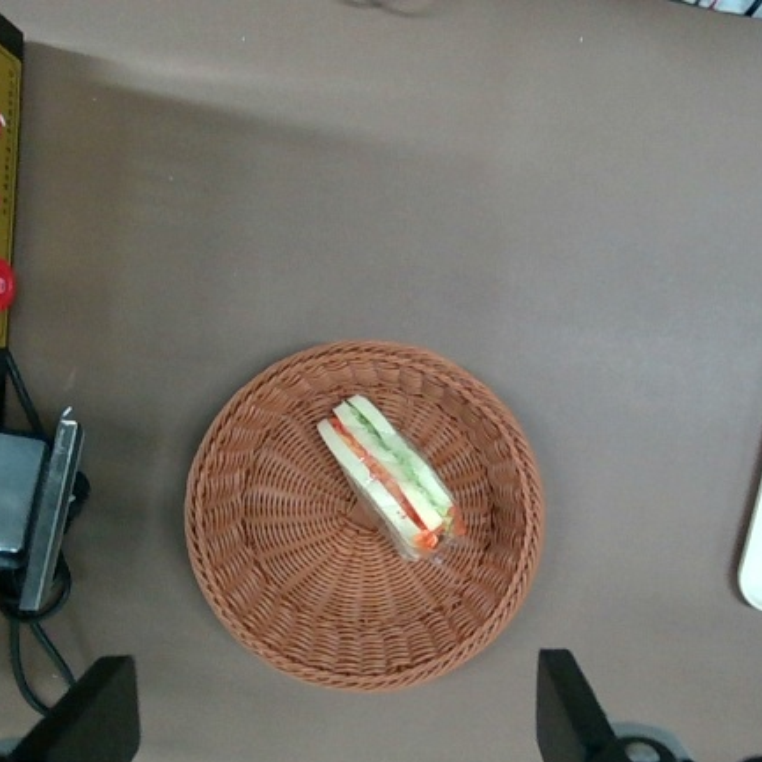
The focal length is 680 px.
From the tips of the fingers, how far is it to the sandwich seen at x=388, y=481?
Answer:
349 millimeters
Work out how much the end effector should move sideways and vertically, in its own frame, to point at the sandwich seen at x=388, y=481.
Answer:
19 millimeters left and 43 millimeters down
